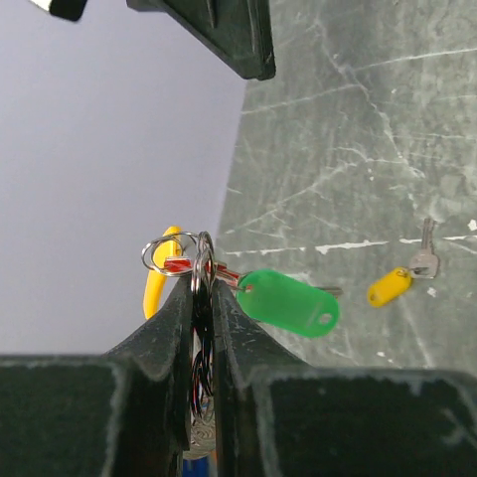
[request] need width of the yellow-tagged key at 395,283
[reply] Probably around 2.1 centimetres.
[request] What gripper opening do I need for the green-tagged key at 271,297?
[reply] The green-tagged key at 271,297: about 2.1 centimetres.
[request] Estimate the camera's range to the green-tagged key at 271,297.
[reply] Its depth is about 16.0 centimetres.
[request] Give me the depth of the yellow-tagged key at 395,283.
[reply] About 33.8 centimetres from the camera.
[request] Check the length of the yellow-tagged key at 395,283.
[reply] Probably 4.6 centimetres.
